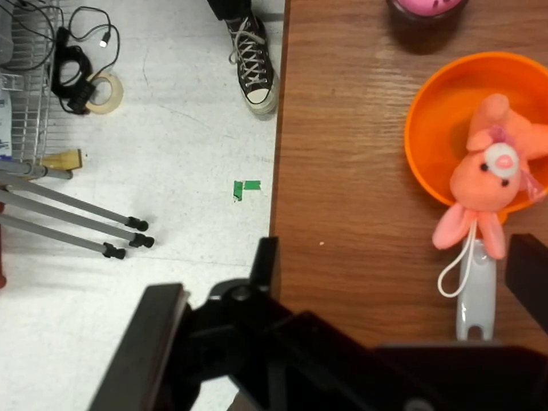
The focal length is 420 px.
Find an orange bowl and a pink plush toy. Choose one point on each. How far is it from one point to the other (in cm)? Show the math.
Orange bowl: pixel (483, 75), depth ≈ 24.7 cm
Pink plush toy: pixel (509, 140), depth ≈ 22.6 cm
Gap in the image plane ≈ 4.2 cm
Depth gap = 24.7 - 22.6 = 2.1 cm
Total distance = √(gap in the image plane² + depth gap²) = √(4.2² + 2.1²) = 4.7 cm
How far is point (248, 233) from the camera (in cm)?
107.8
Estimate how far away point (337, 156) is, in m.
0.277
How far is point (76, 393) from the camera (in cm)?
111.5
